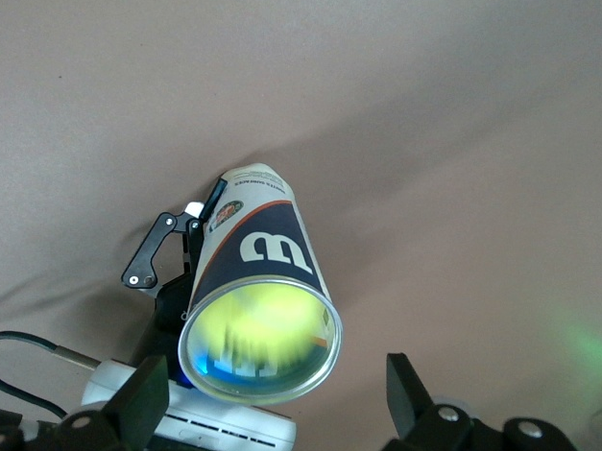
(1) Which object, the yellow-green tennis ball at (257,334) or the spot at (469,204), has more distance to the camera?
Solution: The spot at (469,204) is the farther one.
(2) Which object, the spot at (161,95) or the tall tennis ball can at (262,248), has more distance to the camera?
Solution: The spot at (161,95) is the farther one.
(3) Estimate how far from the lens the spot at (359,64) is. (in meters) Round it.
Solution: Somewhere near 0.33 meters.
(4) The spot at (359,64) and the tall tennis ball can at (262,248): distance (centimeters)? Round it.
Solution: approx 22 centimeters
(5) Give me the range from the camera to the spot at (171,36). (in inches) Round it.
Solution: About 12 inches from the camera.
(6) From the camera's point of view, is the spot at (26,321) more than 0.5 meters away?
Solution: no
